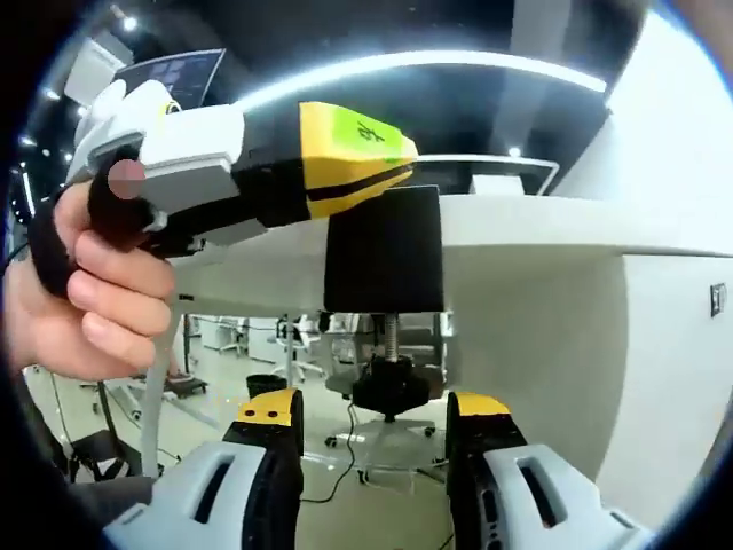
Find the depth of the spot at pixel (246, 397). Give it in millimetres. It's about 1477 millimetres away.
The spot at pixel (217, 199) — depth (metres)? The camera is 0.064 metres from the spot at pixel (217, 199).
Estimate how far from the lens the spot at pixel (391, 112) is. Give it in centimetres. It's roughly 231.0 centimetres from the lens.
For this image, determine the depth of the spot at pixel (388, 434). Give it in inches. The depth is 41.2 inches.
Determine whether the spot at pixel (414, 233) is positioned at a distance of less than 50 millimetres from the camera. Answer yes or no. No
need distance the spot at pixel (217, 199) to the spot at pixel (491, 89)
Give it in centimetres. I get 290.8 centimetres.
